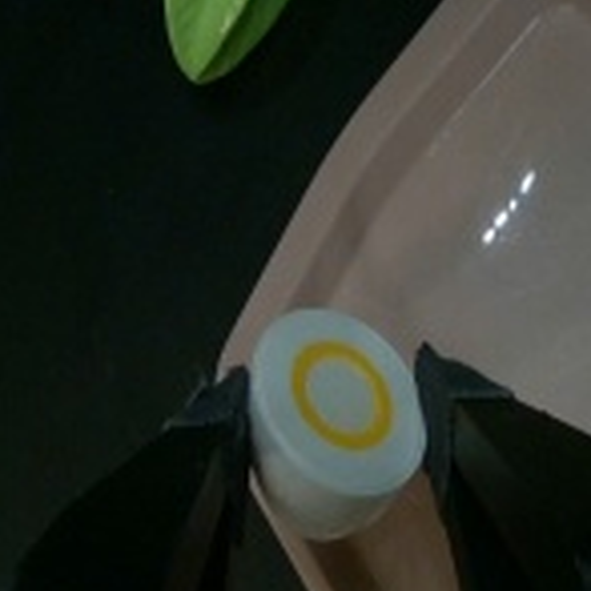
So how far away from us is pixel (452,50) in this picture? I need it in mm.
About 175 millimeters
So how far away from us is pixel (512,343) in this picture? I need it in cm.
About 16.0 centimeters
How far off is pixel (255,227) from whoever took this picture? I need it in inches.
About 8.0 inches
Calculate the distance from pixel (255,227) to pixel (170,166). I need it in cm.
About 4.1 centimeters
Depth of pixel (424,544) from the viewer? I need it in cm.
About 16.2 centimeters
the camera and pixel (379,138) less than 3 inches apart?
No
